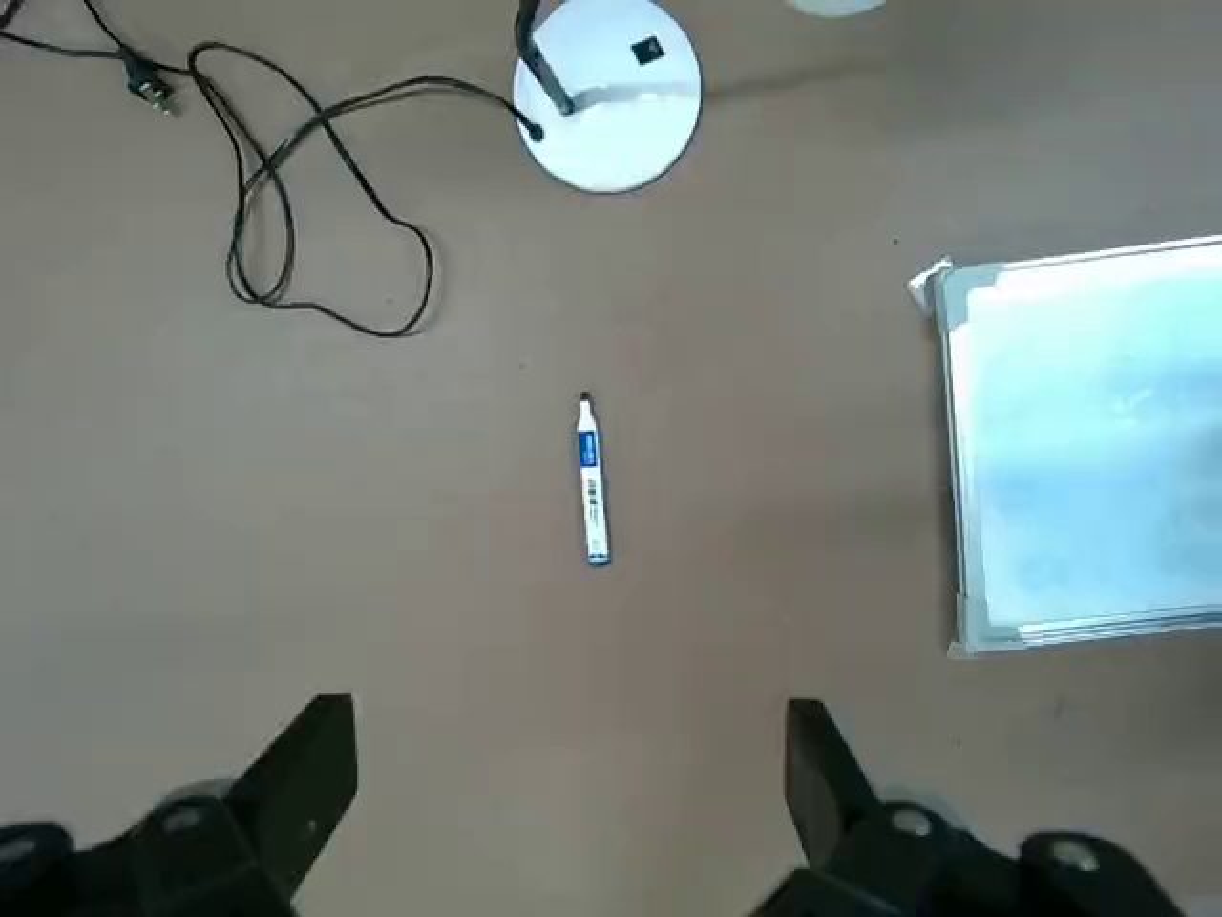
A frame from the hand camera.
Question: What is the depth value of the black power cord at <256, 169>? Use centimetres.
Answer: 57.6 centimetres

